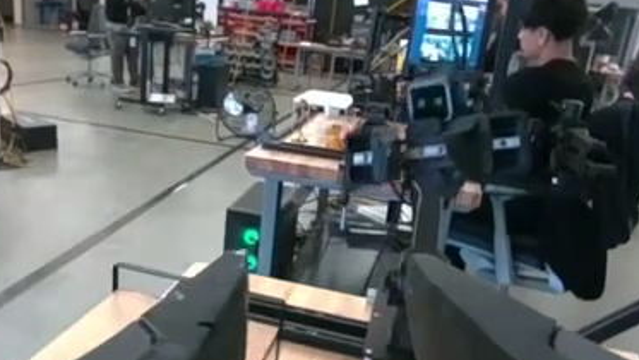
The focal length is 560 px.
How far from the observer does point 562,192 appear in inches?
75.52

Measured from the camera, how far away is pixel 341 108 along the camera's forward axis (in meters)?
2.46

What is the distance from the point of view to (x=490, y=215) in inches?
88.33

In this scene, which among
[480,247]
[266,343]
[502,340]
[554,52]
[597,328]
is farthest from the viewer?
[480,247]

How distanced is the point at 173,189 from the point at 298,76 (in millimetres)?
1839

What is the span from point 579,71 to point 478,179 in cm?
162.5

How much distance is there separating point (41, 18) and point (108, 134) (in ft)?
4.91

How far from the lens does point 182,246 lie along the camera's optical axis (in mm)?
3077

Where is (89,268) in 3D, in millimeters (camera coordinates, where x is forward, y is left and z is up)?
(2716, 1160, -445)

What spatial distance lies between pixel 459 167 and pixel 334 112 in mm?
1966

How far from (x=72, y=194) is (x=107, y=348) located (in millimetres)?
3918

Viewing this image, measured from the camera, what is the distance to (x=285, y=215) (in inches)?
86.50

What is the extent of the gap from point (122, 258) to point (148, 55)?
3.18m

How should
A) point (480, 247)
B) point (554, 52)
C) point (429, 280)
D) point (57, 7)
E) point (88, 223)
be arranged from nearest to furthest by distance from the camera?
1. point (429, 280)
2. point (554, 52)
3. point (480, 247)
4. point (88, 223)
5. point (57, 7)

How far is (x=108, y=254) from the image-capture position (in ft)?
9.45

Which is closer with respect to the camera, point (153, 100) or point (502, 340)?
point (502, 340)

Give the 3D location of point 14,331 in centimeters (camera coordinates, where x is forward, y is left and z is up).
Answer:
(214.1, 123.4, -61.3)

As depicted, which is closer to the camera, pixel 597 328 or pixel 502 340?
pixel 502 340

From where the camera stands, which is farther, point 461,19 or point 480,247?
point 461,19

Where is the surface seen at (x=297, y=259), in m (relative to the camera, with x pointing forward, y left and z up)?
(2.700, 0.112, -0.388)

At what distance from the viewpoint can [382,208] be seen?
3.23 m

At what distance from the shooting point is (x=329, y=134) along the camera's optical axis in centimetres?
216.8

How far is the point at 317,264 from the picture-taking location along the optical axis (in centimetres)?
286.9
